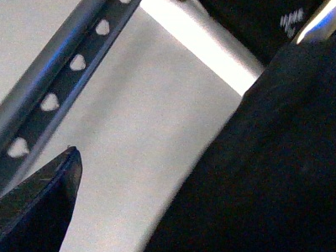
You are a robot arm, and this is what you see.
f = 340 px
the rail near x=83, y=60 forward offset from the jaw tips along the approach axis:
0.291 m
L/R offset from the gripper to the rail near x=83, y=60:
left: 0.128 m
